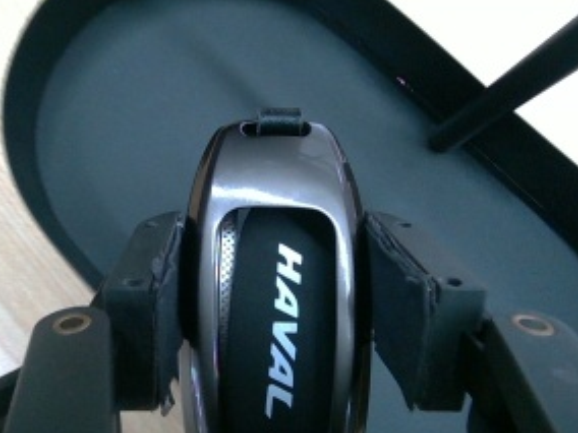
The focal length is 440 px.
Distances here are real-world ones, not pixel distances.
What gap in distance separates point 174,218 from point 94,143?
10.9 cm

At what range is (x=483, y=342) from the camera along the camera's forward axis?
0.233 feet

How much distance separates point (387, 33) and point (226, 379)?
0.515 feet

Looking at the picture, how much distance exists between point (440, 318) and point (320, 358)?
0.082ft

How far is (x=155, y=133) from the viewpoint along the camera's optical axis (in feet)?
0.603

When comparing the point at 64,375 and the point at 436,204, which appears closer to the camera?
the point at 64,375

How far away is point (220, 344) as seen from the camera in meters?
0.085

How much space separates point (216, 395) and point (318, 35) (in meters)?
0.168

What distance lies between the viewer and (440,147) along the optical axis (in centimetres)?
19.6

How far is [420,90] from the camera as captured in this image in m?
0.198

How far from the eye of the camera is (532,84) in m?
0.142

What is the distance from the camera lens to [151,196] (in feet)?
0.586

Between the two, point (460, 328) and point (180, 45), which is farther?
point (180, 45)

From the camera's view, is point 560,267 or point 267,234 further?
point 560,267

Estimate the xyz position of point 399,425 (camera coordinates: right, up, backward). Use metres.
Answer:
(0.042, -0.081, -0.175)

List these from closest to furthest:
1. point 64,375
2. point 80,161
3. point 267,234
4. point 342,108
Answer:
point 64,375
point 267,234
point 80,161
point 342,108

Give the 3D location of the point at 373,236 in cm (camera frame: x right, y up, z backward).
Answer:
(1.6, -0.4, -9.1)

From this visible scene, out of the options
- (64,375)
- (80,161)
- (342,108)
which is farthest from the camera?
(342,108)

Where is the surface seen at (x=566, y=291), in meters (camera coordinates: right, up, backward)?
(0.112, -0.031, -0.195)

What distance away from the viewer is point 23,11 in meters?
0.187

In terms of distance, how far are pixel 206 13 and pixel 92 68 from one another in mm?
57

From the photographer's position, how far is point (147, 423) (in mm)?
162

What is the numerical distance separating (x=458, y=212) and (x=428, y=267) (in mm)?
128
